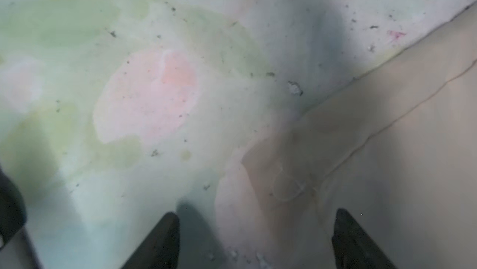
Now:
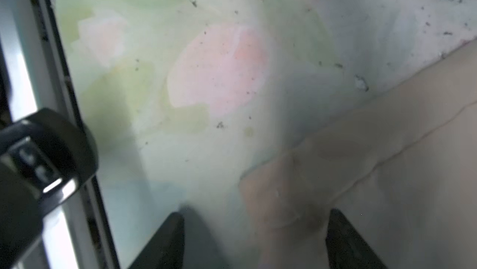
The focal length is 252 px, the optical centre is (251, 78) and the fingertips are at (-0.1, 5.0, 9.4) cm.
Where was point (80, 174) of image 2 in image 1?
[3, 233]
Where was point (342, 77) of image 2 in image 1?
[275, 85]
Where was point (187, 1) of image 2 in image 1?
[105, 32]
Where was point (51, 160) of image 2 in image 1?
out of view
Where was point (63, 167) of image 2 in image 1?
out of view
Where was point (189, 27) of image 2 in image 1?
[110, 58]
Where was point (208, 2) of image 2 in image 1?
[127, 30]
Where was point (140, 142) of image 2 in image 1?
[70, 185]
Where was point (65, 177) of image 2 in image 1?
out of view
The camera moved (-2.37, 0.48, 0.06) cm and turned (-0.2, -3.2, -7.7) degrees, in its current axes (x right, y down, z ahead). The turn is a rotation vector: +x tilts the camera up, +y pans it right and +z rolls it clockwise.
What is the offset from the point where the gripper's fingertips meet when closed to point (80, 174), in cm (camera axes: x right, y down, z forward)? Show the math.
Match in image 1: (3, 233)
Lens distortion: small
Without the rotation = (3, 233) rotated by (0.2, 3.2, 7.7) degrees = (13, 192)
Shift in x = 13 - 80 = -67 px
Pixels from centre = 13 - 251 = -238 px
Depth = (focal length * move right - pixels from centre * move ahead) / shift = (252 * (-2.37) - (-238) * 0.06) / (-67) = (-597.24 - (-14.28)) / (-67) = -582.96 / (-67) = 8.7 cm
Right of the camera ~ -5.9 cm
Down from the camera ~ 3.1 cm
Offset = (right, down, depth) - fingertips = (-5.9, 3.1, 8.7) - (-0.1, 5.0, 9.4) = (-5.8, -1.9, -0.7) cm
Between the fingers? no
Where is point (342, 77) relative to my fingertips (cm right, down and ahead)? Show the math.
Match in image 1: (275, 85)
Lens distortion: small
Without the rotation = (275, 85) rotated by (0.2, 3.2, 7.7) degrees = (288, 88)
Shift in x = 288 - 342 = -54 px
Pixels from centre = 288 - 251 = 37 px
Depth = (focal length * move right - pixels from centre * move ahead) / shift = (252 * (-2.37) - 37 * 0.06) / (-54) = (-597.24 - 2.22) / (-54) = -599.46 / (-54) = 11.1 cm
Right of the camera = (x - centre x) * depth / focal length = (342 - 251) * 11.1 / 252 = 4.0 cm
Down from the camera = (y - centre y) * depth / focal length = (77 - 78) * 11.1 / 252 = 0.0 cm
Offset = (right, down, depth) - fingertips = (4.0, 0.0, 11.1) - (-0.1, 5.0, 9.4) = (4.1, -5.0, 1.7) cm
Between the fingers? no
